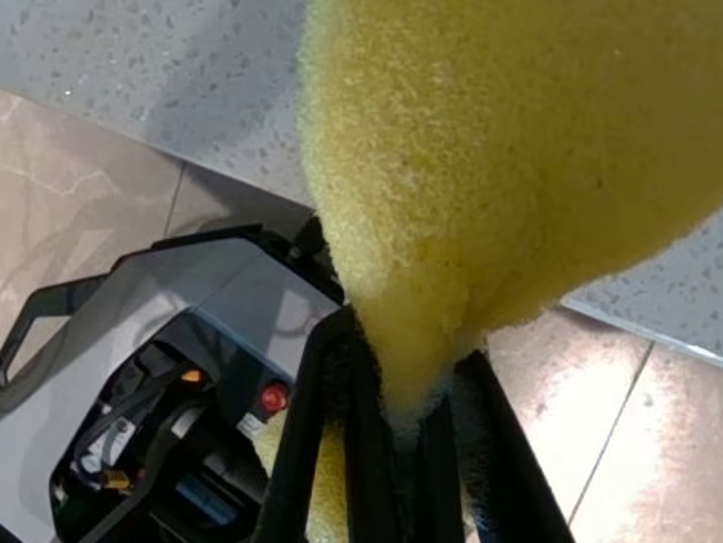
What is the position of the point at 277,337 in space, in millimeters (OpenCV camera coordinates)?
(-94, 74, 1076)

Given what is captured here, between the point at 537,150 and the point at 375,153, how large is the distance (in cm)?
1.9

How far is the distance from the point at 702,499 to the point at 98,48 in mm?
1104

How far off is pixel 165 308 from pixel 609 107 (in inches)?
40.99

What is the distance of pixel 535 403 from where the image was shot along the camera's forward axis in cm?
129.2

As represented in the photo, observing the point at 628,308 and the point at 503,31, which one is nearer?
the point at 503,31

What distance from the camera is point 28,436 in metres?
1.177

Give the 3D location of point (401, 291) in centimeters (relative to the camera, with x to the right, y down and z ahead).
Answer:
(0.5, 0.3, 12.2)

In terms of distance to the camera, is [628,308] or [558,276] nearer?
[558,276]

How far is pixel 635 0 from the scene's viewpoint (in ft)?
0.371

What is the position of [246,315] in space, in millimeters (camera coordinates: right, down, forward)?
(-129, 51, 1085)

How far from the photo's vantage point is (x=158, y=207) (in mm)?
1382

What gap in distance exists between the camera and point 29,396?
117.7 cm

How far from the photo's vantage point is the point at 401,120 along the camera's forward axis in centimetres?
11.9

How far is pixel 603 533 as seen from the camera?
1290mm

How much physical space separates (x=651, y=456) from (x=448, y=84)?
1233 millimetres

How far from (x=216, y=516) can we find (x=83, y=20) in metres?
0.830

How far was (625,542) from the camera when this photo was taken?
1.285m

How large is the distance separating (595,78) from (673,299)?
21.2 centimetres

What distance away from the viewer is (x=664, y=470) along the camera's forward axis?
4.149ft
